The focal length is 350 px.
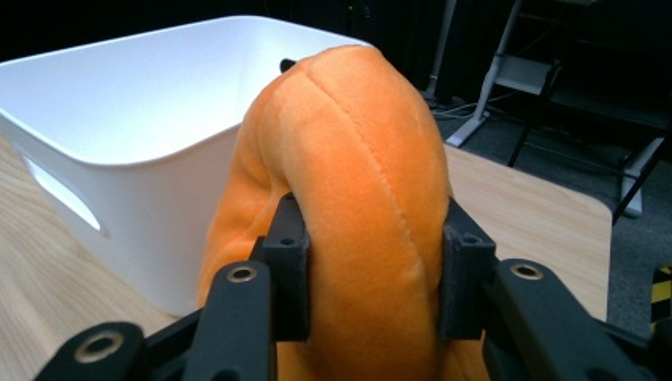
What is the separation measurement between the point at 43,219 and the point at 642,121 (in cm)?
147.2

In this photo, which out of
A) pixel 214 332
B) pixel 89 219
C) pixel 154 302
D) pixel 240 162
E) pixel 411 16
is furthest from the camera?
pixel 411 16

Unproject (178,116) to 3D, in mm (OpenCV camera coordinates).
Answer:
(-159, -74, 348)

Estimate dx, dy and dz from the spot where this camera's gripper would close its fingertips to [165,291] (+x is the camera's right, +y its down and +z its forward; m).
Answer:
(-0.119, 0.059, 0.110)

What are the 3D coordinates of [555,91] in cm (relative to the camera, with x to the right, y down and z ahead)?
(79.5, -35.7, 123.6)

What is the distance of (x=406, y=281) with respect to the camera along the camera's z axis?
0.073 meters

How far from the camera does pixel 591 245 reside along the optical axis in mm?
338

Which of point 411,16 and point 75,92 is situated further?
point 411,16

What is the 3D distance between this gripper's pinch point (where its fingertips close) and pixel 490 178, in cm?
35.4

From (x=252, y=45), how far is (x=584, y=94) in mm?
1290

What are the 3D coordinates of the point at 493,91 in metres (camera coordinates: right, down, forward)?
(0.819, -0.512, 1.777)

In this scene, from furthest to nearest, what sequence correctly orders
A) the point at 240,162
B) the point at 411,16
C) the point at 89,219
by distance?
1. the point at 411,16
2. the point at 89,219
3. the point at 240,162

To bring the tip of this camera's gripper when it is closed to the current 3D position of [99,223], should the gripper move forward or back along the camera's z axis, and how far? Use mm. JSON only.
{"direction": "forward", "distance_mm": 79}

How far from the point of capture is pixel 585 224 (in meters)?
0.362

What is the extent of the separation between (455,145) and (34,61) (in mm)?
1612

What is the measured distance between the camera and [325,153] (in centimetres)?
7.5

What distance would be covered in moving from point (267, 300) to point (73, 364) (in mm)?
28

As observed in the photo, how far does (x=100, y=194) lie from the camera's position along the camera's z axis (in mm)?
167

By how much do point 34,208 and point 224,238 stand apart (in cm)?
33.7

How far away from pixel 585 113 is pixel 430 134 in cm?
135.7

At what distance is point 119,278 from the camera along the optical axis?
0.907 feet

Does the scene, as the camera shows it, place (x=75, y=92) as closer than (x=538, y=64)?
Yes

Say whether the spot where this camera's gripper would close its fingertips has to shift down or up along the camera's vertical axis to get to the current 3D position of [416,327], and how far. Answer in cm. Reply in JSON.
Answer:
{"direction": "down", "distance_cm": 2.3}

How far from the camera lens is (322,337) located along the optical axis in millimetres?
76

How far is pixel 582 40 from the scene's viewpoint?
3.573 feet

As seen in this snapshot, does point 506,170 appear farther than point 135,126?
Yes

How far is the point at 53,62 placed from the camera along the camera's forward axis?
24.4cm
